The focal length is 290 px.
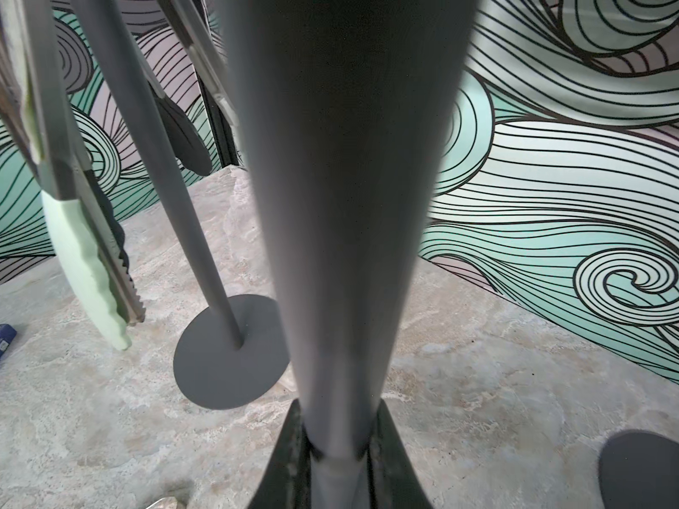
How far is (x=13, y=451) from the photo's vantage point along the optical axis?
266 millimetres

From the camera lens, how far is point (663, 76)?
24.7cm

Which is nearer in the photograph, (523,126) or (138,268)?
(523,126)

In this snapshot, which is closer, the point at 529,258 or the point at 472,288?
the point at 529,258

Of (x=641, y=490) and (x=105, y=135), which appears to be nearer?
(x=641, y=490)

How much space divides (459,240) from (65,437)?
1.685 feet

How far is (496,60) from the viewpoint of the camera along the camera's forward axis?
0.309 meters

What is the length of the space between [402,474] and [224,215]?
0.516m

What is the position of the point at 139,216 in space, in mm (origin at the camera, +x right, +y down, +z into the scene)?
(-353, -63, 499)

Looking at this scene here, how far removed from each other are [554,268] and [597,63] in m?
0.220

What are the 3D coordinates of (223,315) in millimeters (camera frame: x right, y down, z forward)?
(-124, 61, 304)

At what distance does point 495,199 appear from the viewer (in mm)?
383

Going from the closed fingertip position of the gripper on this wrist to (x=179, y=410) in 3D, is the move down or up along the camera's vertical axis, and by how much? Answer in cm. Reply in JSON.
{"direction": "down", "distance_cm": 10.3}

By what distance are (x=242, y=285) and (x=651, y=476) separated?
0.492 m

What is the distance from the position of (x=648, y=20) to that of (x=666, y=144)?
0.103 m

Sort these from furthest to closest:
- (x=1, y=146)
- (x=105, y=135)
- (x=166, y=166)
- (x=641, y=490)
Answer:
(x=105, y=135), (x=1, y=146), (x=641, y=490), (x=166, y=166)

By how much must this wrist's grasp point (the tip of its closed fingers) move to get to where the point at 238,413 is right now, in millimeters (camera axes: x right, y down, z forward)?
(-106, 106, 205)

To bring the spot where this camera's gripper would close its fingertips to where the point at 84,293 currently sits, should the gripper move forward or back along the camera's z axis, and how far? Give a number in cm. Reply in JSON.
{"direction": "forward", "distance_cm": 5.2}

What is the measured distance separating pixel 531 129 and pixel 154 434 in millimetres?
499

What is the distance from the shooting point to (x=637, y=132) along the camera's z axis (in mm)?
274

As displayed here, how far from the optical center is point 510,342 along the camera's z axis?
378mm

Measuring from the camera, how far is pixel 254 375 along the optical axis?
0.329 meters

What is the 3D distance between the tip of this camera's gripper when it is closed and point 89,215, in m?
0.144

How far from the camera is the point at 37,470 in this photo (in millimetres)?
258

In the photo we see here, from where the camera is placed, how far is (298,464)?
0.229ft

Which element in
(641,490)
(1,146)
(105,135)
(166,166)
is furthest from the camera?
(105,135)

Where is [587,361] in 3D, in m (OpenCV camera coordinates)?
(0.314, 0.127, 0.366)
